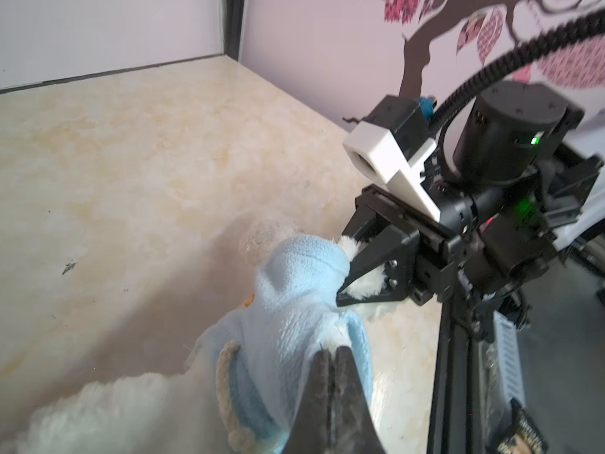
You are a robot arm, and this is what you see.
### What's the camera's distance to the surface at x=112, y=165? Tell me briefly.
Maybe 39.0 cm.

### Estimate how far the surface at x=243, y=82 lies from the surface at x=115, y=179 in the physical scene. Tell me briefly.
40.3 cm or so.

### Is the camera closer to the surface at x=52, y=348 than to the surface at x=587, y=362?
Yes.

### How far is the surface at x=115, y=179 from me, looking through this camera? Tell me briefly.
37.6 cm or so.

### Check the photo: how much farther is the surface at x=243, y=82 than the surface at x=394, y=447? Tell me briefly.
Just about 38.4 cm.

